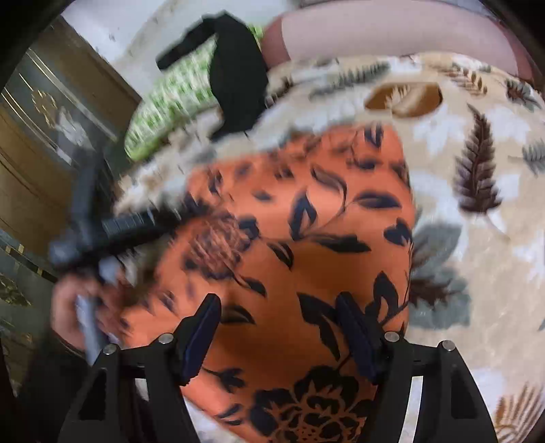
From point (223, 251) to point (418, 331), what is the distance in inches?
6.55

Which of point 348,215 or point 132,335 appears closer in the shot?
point 348,215

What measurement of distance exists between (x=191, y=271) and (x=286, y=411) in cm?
13.5

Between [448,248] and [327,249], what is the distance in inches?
4.42

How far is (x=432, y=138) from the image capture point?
7.12 inches

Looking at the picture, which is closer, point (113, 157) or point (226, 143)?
point (226, 143)

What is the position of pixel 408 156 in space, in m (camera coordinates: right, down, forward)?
(0.149, -0.093, 0.187)

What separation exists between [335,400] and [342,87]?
1.459 ft

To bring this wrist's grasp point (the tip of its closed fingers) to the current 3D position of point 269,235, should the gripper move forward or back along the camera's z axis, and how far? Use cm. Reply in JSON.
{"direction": "forward", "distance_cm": 2.6}

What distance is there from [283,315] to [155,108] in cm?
61.6

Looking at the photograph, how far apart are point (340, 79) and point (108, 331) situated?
20.99 inches

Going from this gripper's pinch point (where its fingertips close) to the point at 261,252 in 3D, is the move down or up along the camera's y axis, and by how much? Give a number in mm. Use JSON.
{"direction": "up", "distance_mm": 27}

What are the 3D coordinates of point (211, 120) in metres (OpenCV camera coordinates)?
(-0.162, -0.298, 0.445)

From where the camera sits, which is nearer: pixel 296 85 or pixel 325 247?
pixel 325 247

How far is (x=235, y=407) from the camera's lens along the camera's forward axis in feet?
0.322

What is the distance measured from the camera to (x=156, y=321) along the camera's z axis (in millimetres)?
164

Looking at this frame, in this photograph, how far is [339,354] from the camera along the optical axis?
97 millimetres

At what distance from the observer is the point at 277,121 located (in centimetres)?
33.1

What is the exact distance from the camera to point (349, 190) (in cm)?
14.0

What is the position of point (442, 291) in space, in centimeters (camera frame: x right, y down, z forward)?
(13.0, 4.0, 12.1)

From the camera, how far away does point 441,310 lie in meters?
0.115

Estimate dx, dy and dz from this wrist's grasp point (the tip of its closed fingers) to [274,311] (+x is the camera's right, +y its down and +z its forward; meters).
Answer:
(-0.002, 0.008, -0.006)

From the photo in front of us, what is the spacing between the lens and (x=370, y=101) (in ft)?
0.833

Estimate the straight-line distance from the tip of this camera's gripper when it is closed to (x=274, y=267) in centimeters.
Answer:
2.1

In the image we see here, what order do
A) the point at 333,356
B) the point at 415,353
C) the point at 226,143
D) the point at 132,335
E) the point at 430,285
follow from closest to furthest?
the point at 415,353 → the point at 333,356 → the point at 430,285 → the point at 132,335 → the point at 226,143

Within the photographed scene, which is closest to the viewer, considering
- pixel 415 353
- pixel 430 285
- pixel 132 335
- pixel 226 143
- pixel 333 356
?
pixel 415 353

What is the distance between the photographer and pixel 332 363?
9.6 cm
